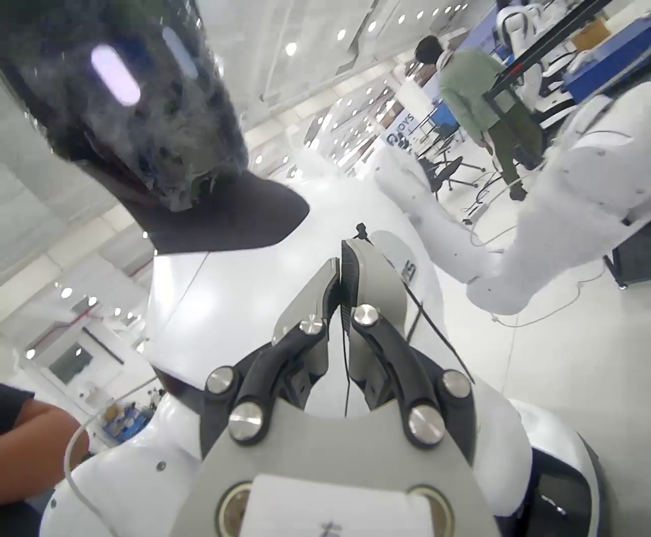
[request] which is nearer, the point at (105, 328) or the point at (77, 133)
A: the point at (77, 133) B: the point at (105, 328)
[reply] A
[request] Find the depth of the point at (151, 471).
A: 10.8 inches B: 3.9 inches C: 2.3 inches D: 6.5 inches
[reply] D
[request] Tell me how far into the scene the point at (171, 413) sits, measured from the camera.
A: 7.6 inches B: 3.7 inches C: 5.3 inches
[reply] A
[request] How far is the point at (508, 207) to the point at (171, 413)?
A: 221.2 inches B: 118.9 inches
[reply] B
